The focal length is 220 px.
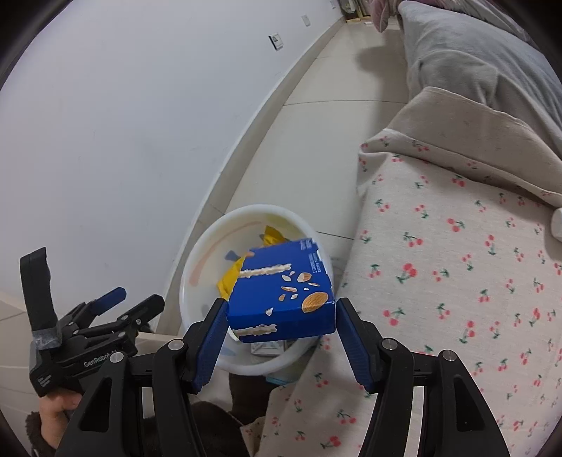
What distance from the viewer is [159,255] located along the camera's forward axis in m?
0.55

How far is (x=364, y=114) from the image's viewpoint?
629 millimetres

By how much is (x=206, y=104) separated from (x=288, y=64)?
587mm

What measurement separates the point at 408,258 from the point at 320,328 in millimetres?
98

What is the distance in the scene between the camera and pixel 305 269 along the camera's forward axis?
5.49 inches

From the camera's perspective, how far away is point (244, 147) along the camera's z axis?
0.72 meters

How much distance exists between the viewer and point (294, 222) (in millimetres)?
216

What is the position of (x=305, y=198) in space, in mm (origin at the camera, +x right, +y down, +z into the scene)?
(66, -137, 601)

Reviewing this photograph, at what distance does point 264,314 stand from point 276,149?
0.73m

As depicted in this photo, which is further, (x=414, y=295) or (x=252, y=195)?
(x=252, y=195)

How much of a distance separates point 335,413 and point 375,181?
0.682 ft

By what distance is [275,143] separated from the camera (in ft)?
2.44

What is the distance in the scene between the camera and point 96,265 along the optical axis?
38.7 cm

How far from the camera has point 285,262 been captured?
152 millimetres

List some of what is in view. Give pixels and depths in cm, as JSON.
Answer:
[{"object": "blue almond-print carton", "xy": [285, 292], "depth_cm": 12.1}, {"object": "cherry-print sheet", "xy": [456, 281], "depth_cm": 13.0}]

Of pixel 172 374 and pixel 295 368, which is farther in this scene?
pixel 295 368

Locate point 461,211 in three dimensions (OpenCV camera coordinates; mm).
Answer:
(160, -32, 143)
